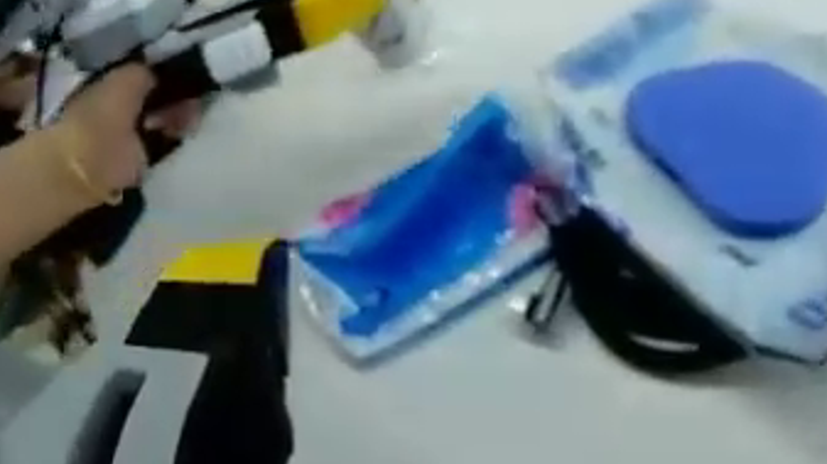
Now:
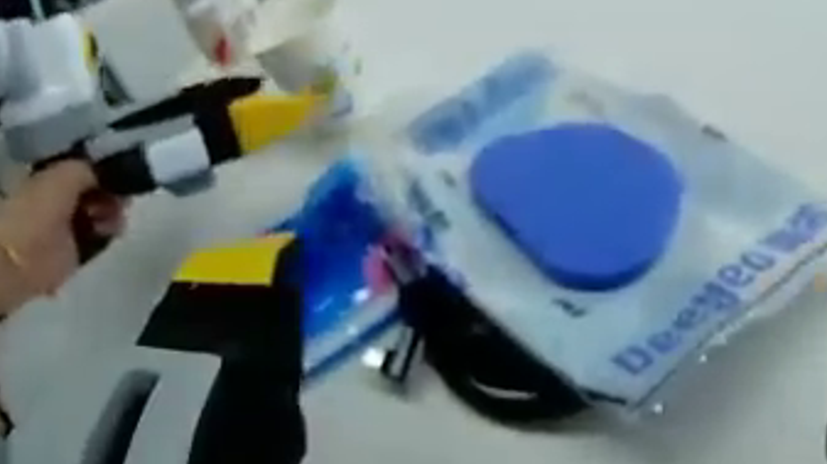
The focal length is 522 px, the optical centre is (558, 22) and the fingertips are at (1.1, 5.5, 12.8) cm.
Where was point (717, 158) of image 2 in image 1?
out of view
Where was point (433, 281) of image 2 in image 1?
[587, 223]
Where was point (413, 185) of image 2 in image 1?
[564, 122]
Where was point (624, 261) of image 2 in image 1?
[793, 208]
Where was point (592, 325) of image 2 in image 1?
[764, 275]
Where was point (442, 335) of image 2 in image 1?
[591, 280]
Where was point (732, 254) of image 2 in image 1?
out of view
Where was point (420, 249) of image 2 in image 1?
[574, 189]
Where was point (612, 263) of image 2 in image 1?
[781, 211]
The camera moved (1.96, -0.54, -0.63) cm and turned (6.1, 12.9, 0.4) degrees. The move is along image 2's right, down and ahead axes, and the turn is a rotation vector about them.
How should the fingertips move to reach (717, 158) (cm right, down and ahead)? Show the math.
In image 1: out of view, so can't triangulate
Estimated depth ≈ 19.5 cm
Right of the camera ≈ 6.3 cm
Down from the camera ≈ 5.4 cm
From the fingertips = (right, down, depth) - fingertips = (6.3, 5.4, 19.5) - (1.1, 5.5, 12.8) = (5.2, -0.1, 6.7) cm
Between the fingers? no
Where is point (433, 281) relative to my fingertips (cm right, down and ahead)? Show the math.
In image 1: (587, 223)
Lens distortion: too large to triangulate
Estimated depth ≈ 18.8 cm
Right of the camera ≈ -5.1 cm
Down from the camera ≈ 10.5 cm
From the fingertips = (right, down, depth) - fingertips = (-5.1, 10.5, 18.8) - (1.1, 5.5, 12.8) = (-6.2, 5.0, 6.0) cm
Between the fingers? no
